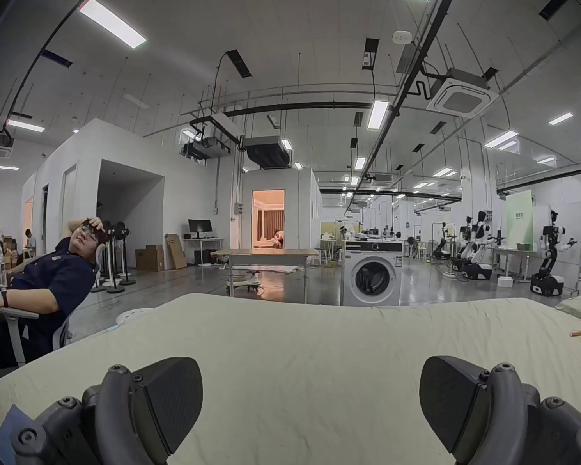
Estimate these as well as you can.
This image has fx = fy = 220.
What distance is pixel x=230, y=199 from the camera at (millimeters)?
Roughly 6643 mm from the viewpoint.
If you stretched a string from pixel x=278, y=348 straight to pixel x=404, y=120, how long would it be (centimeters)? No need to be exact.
About 849 cm, straight-line.
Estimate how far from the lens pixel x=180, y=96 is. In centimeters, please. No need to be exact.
Pixel x=180, y=96 sits about 564 cm away.
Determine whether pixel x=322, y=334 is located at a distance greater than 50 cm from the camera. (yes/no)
Yes
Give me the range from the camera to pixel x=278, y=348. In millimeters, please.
It's roughly 570 mm from the lens.
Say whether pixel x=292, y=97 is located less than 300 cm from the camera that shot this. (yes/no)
No
